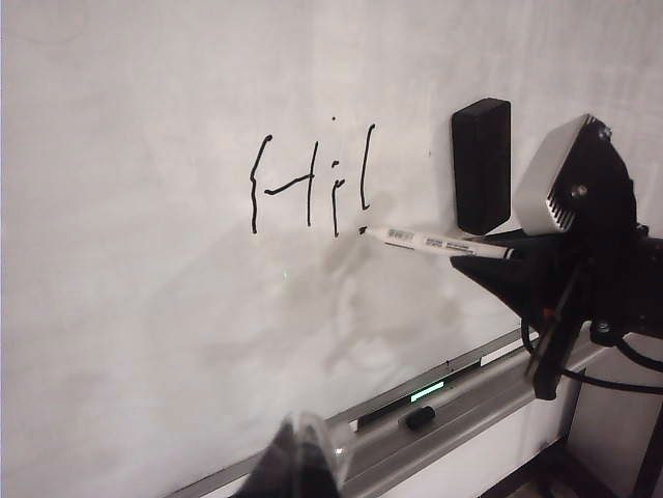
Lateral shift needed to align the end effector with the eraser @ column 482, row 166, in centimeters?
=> My estimate is 13.4 centimeters to the right.
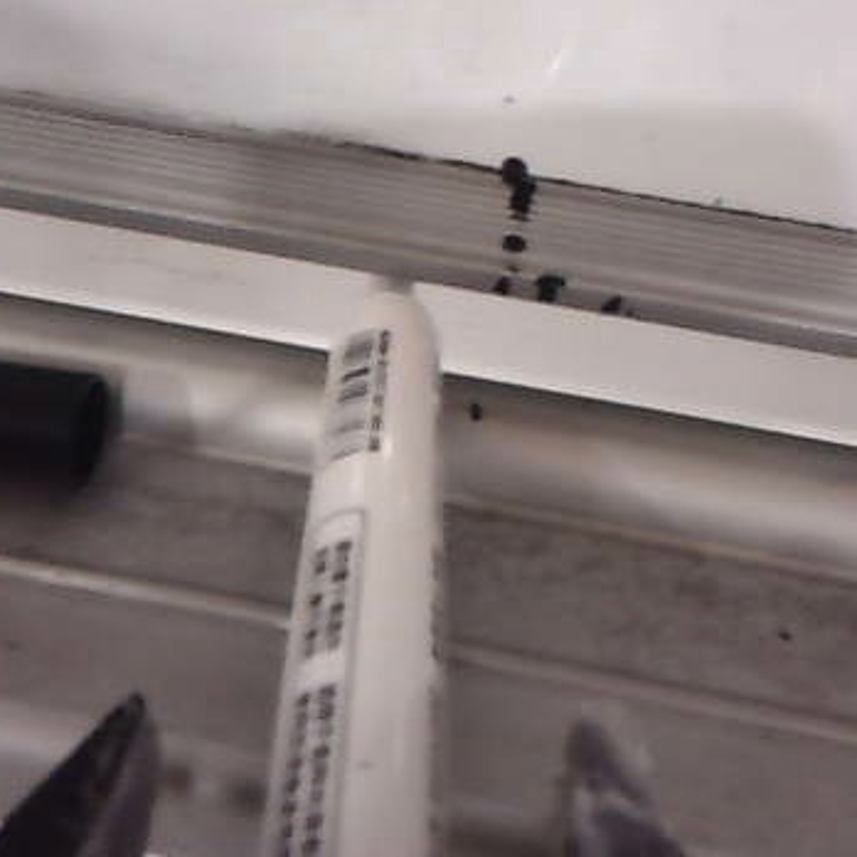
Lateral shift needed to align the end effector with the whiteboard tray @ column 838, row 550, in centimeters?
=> My estimate is 5.8 centimeters to the right.
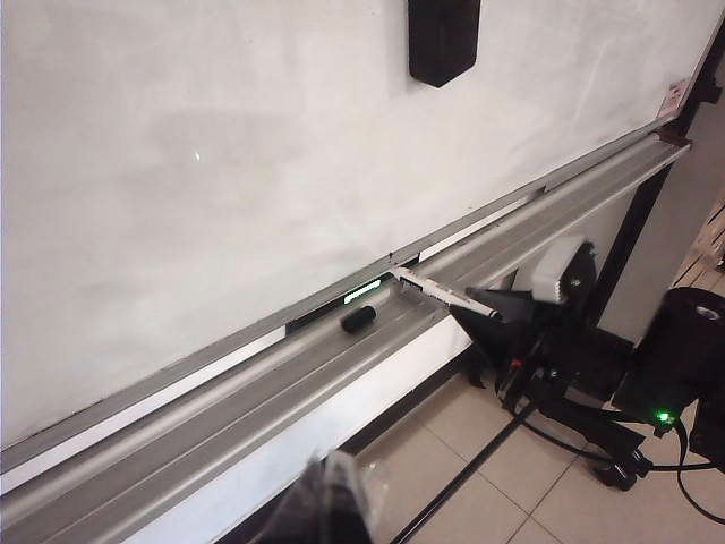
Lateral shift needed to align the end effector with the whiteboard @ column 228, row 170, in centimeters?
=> My estimate is 8.2 centimeters to the left.
